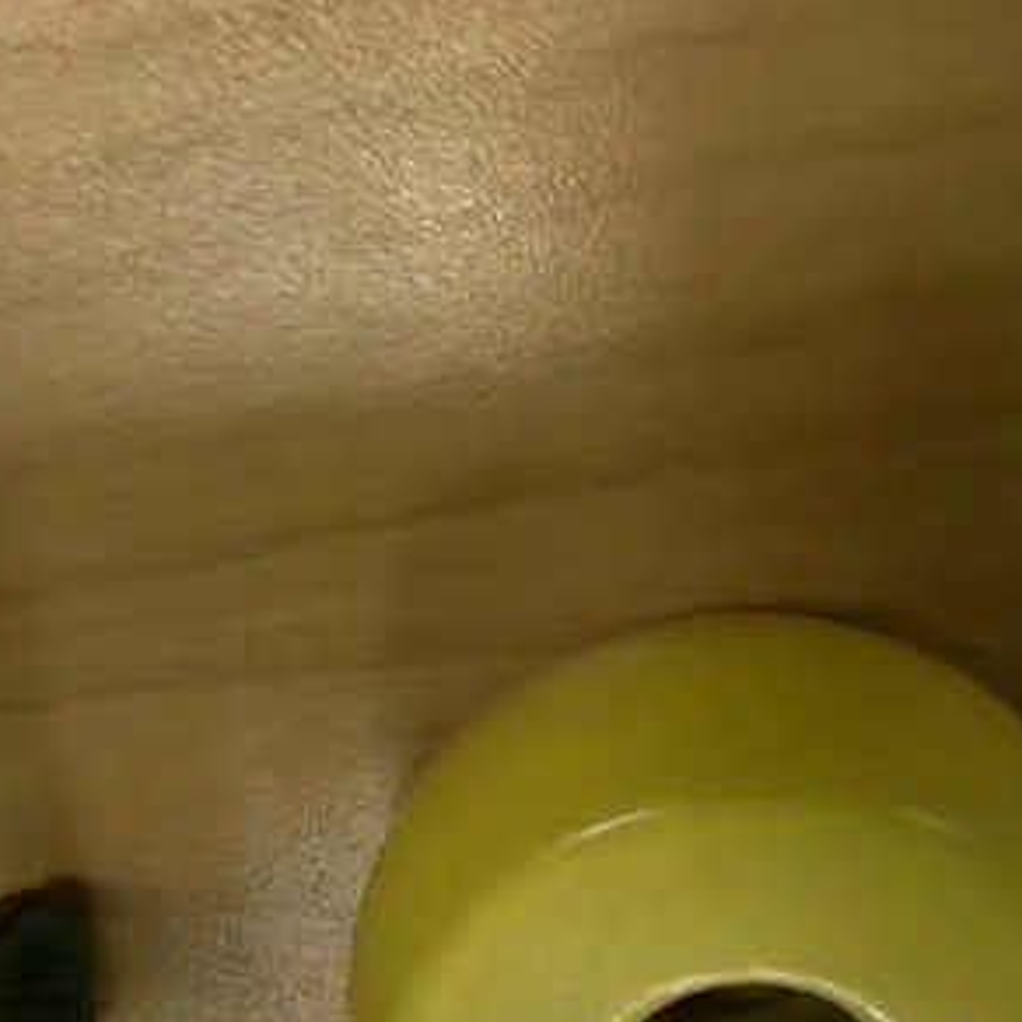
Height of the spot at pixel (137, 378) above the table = 0.0 cm.
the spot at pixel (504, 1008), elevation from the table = 2.0 cm.
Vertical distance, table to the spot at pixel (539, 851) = 1.8 cm.
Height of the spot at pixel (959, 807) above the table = 1.7 cm.
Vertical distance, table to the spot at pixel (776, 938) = 2.0 cm.
